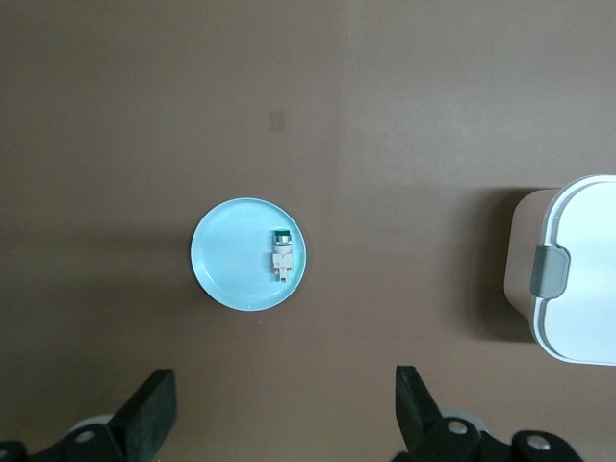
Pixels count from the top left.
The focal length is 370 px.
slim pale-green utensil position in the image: no slim pale-green utensil in view
white-and-green component visible: yes
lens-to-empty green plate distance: not in view
d(the surface at 563,26, the light blue plate seen at 227,261): 62.6 centimeters
larger camera distance the white box or the surface at 297,289: the surface at 297,289
